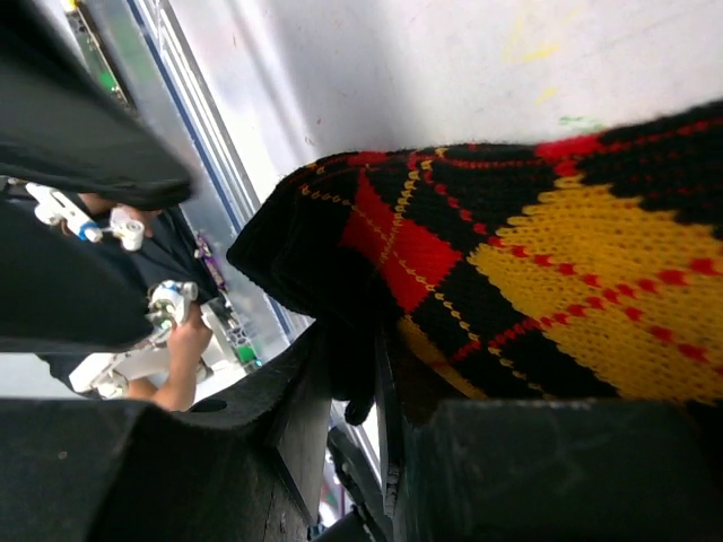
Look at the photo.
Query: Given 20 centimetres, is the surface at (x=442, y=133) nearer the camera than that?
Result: yep
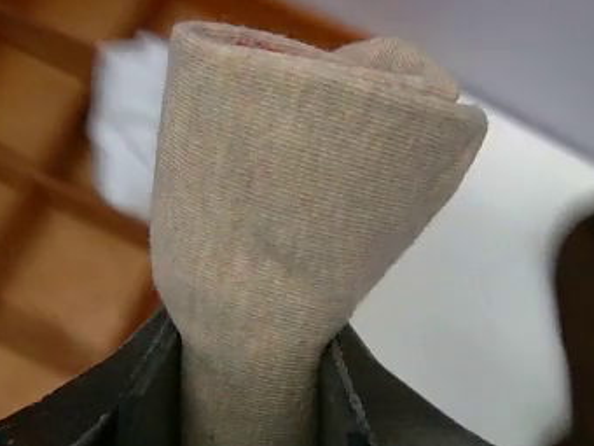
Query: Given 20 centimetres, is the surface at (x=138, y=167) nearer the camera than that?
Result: nope
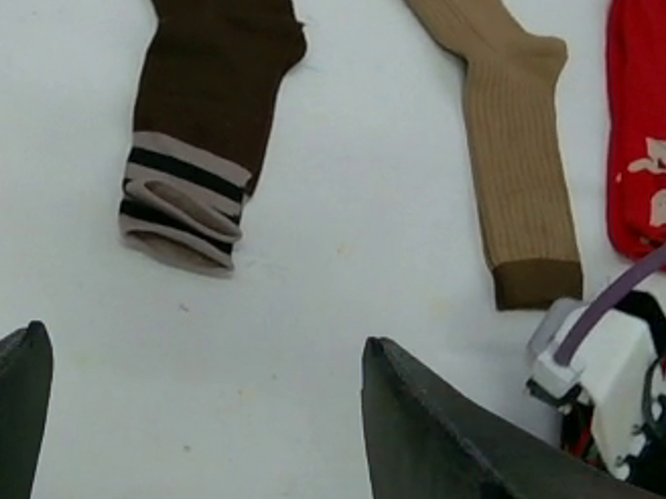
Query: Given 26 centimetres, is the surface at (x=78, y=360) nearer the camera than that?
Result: nope
